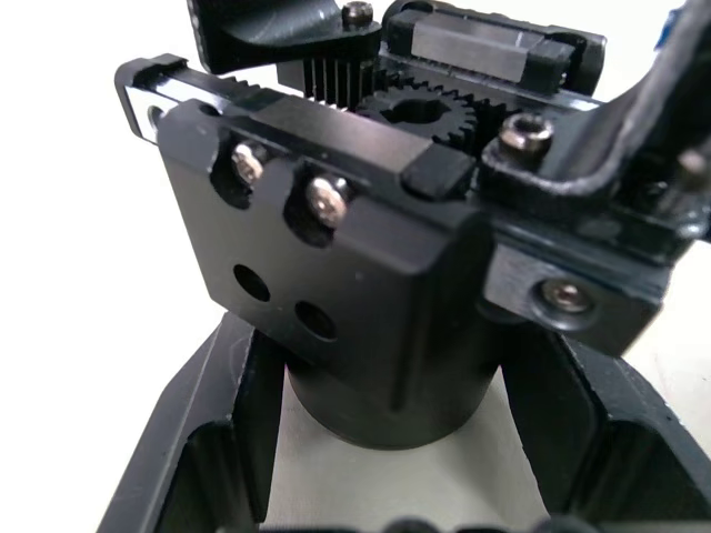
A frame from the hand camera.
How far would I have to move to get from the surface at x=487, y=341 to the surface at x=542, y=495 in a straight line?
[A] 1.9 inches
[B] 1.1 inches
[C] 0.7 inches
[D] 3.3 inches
B
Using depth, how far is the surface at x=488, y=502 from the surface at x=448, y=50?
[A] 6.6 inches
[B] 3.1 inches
B
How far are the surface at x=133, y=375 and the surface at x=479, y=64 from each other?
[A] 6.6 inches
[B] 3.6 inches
B
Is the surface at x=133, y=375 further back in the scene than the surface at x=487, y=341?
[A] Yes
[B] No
A
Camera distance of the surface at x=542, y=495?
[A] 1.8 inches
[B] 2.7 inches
B
